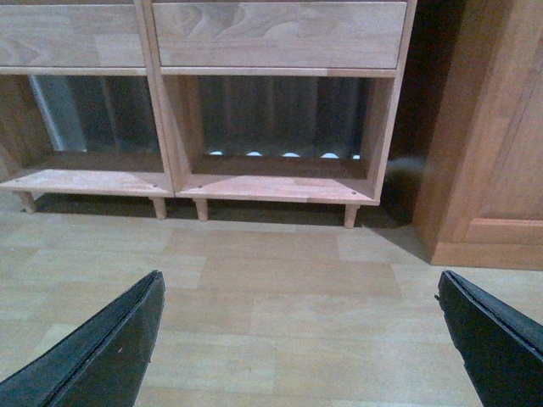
> Give me the depth of the darker reddish-brown cabinet at (x=492, y=127). [inches] A rough figure will do. Answer in JSON.
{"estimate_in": 29}
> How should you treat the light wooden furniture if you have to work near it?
Move slowly and avoid bumping or scraping it, so the wood isn't scratched or dented.
> What's the straight distance from the surface at (x=506, y=169) over to the darker reddish-brown cabinet at (x=492, y=127), in inches? A rough figure will do. Answer in JSON.
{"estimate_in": 5}
> What is the distance between the surface at (x=32, y=169) and the surface at (x=260, y=338), measured point to point, in inches? A rough figure will do. Answer in JSON.
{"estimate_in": 38}
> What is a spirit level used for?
It shows whether a surface is perfectly horizontal or vertical.
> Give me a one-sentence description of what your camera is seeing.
Beyond my two dark gripper fingers is a pale floor, with light wooden units on short legs standing at the back and a darker reddish-brown wooden cabinet on the right.
